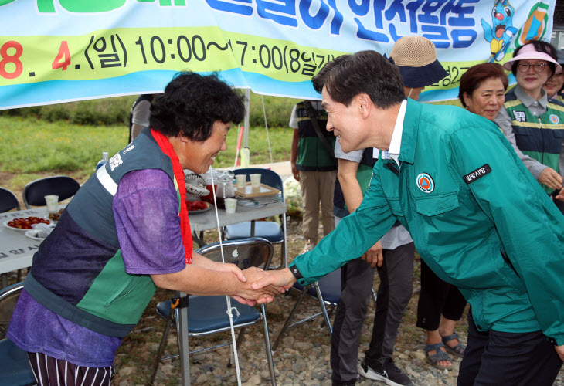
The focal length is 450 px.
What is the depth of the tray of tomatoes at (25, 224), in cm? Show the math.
Opposite edges: (5, 226), (50, 220)
True size ≈ 31.3 cm
Size in pixels = sqrt((50 - 5)^2 + (226 - 220)^2) = 45 px
Depth = focal length * true size / size in pixels = 450 * 31.3 / 45 = 313.0 cm
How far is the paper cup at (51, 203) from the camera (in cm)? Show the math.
Opposite edges: (51, 195), (51, 212)
True size ≈ 13.7 cm
Size in pixels = 212 - 195 = 17 px
Depth = focal length * true size / size in pixels = 450 * 13.7 / 17 = 362.6 cm
